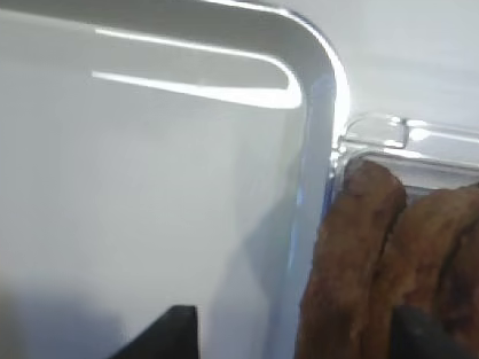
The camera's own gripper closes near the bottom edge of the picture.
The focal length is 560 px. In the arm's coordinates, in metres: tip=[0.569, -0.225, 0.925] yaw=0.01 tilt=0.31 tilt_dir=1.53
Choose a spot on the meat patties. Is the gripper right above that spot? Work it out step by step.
Meat patties: at (461, 302)
Spot straight below the gripper: (294, 331)
Gap right in the picture ≈ 0.048 m
Gap up in the picture ≈ 0.003 m
Picture right, in the arm's axes = (cos(yaw), sin(yaw)) = (cos(0.01), sin(0.01)) = (1.000, 0.010)
Picture up, in the arm's axes = (-sin(yaw), cos(yaw)) = (-0.010, 1.000)
Move = gap right * picture right + gap up * picture up = 0.048 * (1.000, 0.010) + 0.003 * (-0.010, 1.000) = (0.048, 0.003) m
New position = tip + move = (0.569, -0.225) + (0.048, 0.003) = (0.617, -0.222) m
Distance to move = sqrt(0.048^2 + 0.003^2) = 0.048 m
Lined up (within 0.02 m)? 0.048 >= 0.02, so no
